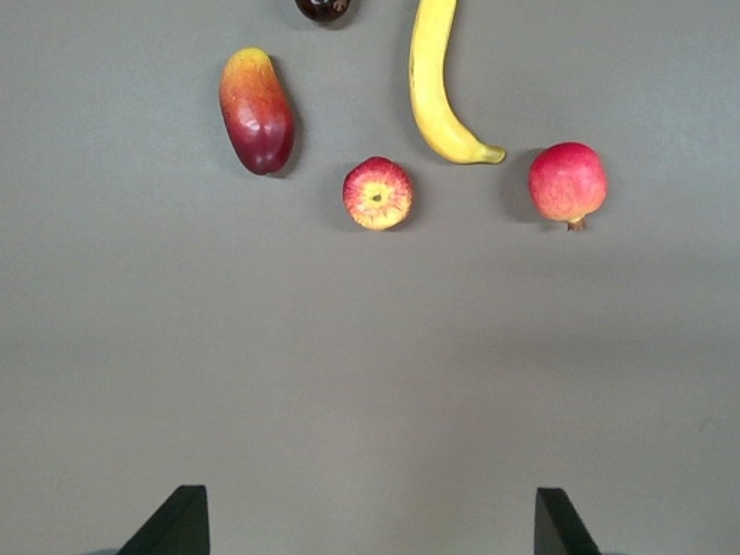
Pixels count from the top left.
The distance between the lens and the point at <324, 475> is six hundred seventy-five millimetres.
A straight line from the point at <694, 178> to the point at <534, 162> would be one hundred eighty-four millimetres long.
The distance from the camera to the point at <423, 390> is six hundred forty-six millimetres.
